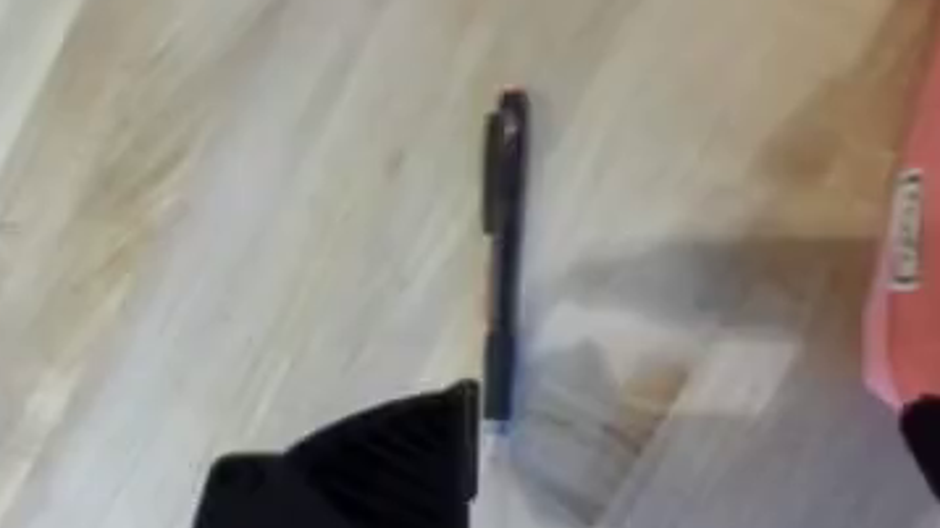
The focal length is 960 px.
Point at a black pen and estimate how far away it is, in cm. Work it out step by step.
Pixel: (502, 245)
Edges: (506, 93), (506, 421)
Apparent size = 421 - 93 = 328 px
Real size ~ 12.6 cm
Distance from the camera = focal length * real size / apparent size = 960 * 12.6 / 328 = 36.9 cm
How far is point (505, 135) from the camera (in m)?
0.368
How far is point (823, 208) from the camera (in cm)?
34.2
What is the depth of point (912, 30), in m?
0.335
